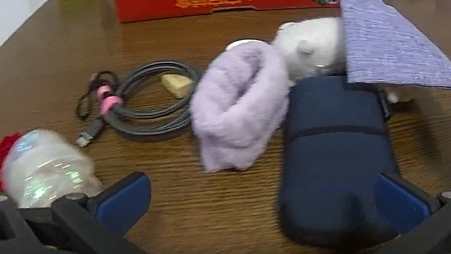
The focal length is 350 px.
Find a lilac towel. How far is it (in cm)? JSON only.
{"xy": [240, 102], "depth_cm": 21.3}
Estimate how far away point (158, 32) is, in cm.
42.1
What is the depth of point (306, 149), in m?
0.211
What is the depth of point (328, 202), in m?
0.179
